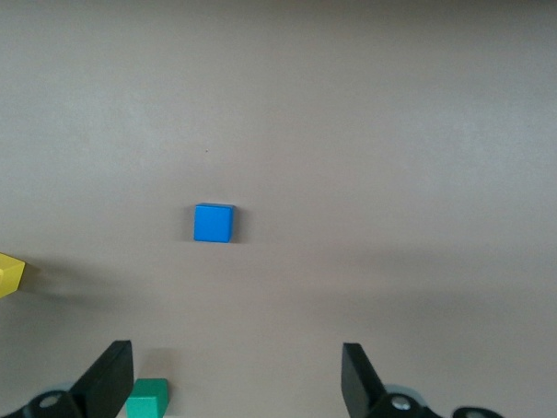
(1) From the jaws, how far left or right is the blue block at pixel (x=214, y=218)? Use cm.
Solution: 5.6 cm left
(2) How far does the arm still need to advance before the fingertips are even with the blue block at pixel (x=214, y=218)? Use cm.
Solution: 33.3 cm
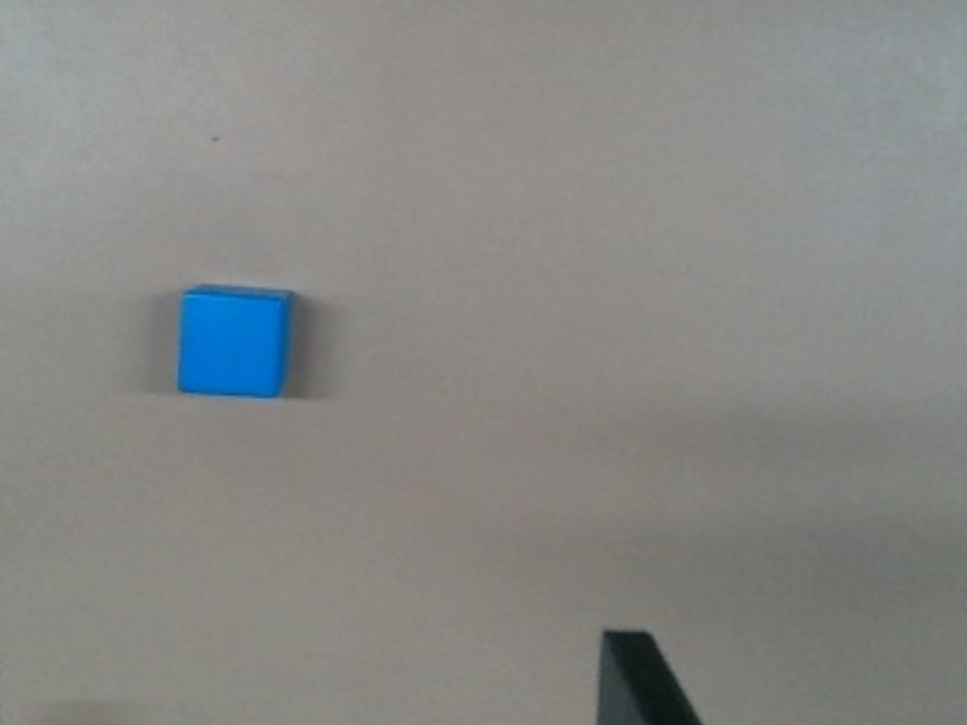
(3) From the jaws, how far left or right is the blue block at pixel (x=229, y=325)? Use cm.
Solution: 5.7 cm left
(4) How far does the arm still need to advance before the fingertips are even with the blue block at pixel (x=229, y=325)? Use cm.
Solution: 33.9 cm
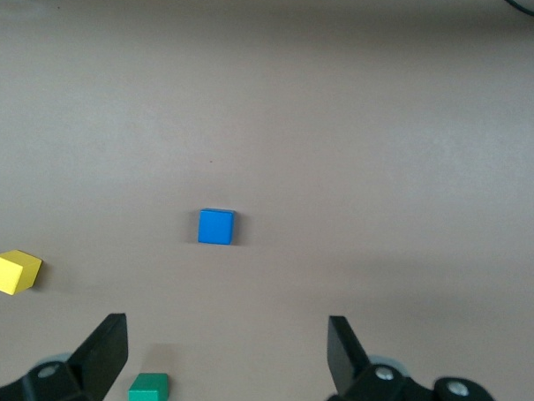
(5) From the jaws, how far left or right is the blue block at pixel (x=217, y=221)? Use cm.
Solution: 4.1 cm left
(6) How far does the arm still need to advance before the fingertips are even with the blue block at pixel (x=217, y=221)? Use cm.
Solution: 35.5 cm
